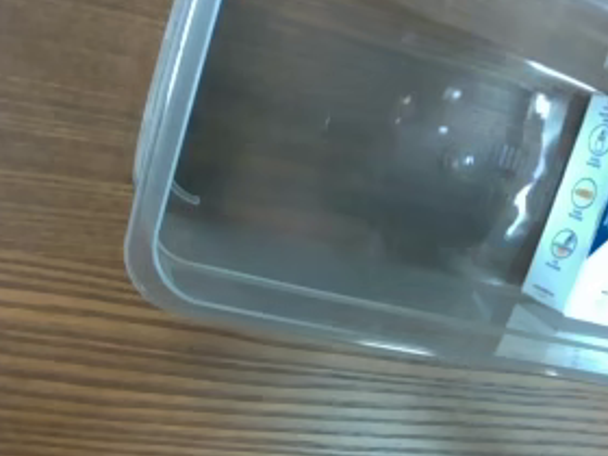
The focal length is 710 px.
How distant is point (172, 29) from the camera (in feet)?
0.908

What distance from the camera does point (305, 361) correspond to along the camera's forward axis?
338 millimetres

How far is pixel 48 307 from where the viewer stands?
0.292 meters

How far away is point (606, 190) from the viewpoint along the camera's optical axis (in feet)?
1.053

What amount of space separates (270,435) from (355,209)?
0.118 metres

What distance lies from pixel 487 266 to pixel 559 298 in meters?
0.039

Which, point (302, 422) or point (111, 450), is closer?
point (111, 450)

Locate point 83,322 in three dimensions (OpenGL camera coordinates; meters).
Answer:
(-0.092, -0.040, -0.299)

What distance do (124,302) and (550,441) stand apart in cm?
26.2

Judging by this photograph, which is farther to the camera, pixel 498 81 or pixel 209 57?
pixel 498 81

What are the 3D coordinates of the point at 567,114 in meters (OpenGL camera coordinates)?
(0.132, 0.057, -0.349)

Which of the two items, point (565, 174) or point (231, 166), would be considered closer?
point (231, 166)

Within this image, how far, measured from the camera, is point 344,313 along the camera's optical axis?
33.6 cm

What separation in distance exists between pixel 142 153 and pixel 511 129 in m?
0.175

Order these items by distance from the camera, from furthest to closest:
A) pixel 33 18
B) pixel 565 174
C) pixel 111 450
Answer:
1. pixel 565 174
2. pixel 111 450
3. pixel 33 18

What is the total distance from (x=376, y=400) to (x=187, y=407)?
0.318 feet

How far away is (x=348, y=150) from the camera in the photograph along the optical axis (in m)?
0.317

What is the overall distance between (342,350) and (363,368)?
1.6 centimetres

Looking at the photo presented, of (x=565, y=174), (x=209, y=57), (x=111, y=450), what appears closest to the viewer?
(x=209, y=57)

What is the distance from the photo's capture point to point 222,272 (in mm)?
312

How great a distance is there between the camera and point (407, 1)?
0.308 metres

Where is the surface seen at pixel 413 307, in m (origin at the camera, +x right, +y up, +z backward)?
(0.055, -0.040, -0.351)

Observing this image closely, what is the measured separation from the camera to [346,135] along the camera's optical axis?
31.5 cm
